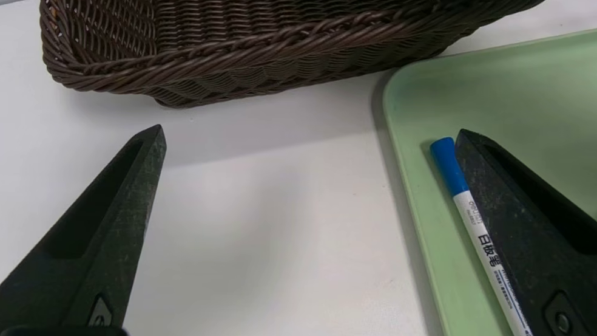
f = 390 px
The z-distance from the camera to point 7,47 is 35.3 cm.
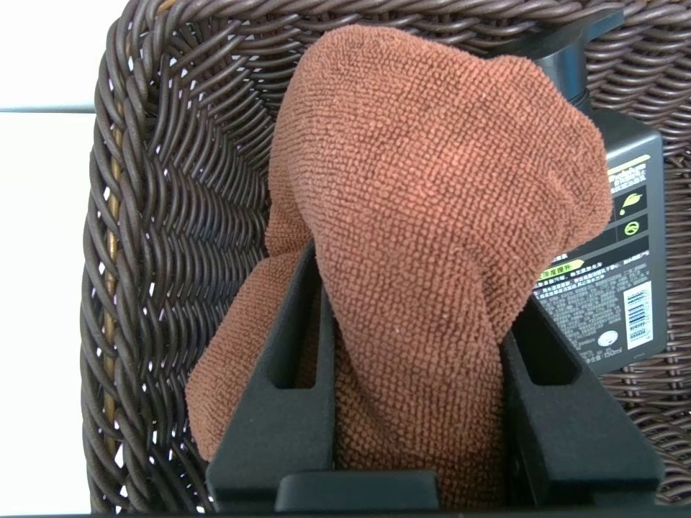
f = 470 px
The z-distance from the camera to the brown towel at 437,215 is 7.1 cm.
